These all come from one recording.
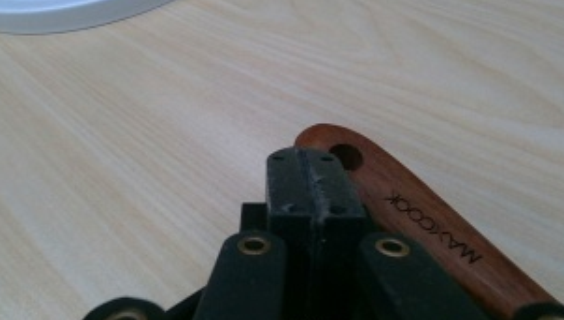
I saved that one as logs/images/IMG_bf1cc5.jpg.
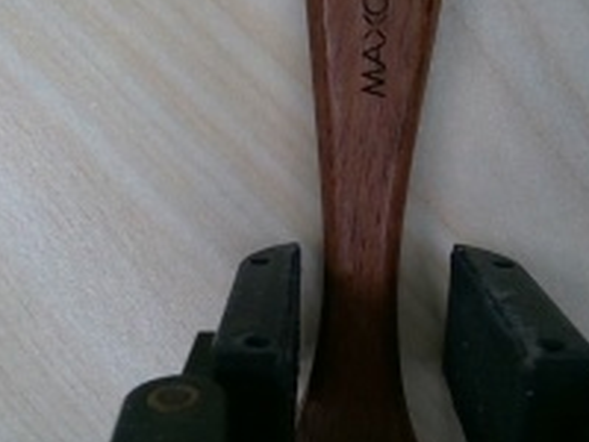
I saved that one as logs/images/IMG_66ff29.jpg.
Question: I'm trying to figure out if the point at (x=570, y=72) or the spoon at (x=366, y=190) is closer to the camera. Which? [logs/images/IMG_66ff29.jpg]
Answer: the spoon at (x=366, y=190)

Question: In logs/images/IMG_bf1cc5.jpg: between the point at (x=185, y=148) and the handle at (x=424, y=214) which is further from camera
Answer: the point at (x=185, y=148)

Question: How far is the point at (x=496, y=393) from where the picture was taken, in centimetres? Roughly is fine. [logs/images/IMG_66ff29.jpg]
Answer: 8 centimetres

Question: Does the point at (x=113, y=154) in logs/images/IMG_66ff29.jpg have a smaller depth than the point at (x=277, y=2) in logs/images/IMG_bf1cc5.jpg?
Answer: yes

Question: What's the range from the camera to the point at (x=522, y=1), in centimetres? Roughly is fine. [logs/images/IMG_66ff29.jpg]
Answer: 11 centimetres

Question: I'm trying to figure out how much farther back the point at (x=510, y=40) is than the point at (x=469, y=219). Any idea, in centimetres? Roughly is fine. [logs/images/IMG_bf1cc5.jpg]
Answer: 4 centimetres

